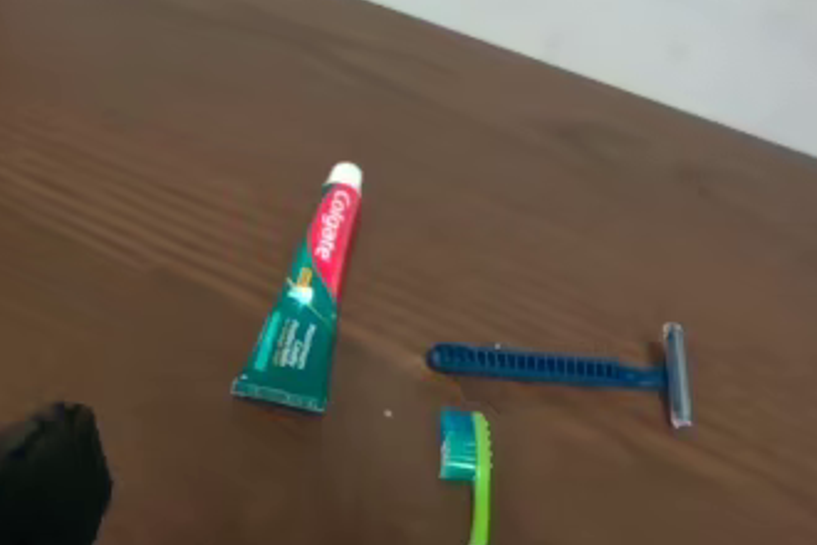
Query: Is the toothpaste tube located at <280, 377> to the gripper's left or to its right?
A: left
B: right
Result: A
Query: Project the fingertip-to-blue ribbed handle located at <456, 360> vector onto the approach axis: how long is it?
A: 0.399 m
B: 0.190 m
Result: B
Query: The toothpaste tube located at <280, 377>: how far in front of the fingers, along the direction the hand points?
A: 0.159 m
B: 0.579 m
C: 0.303 m
Result: A
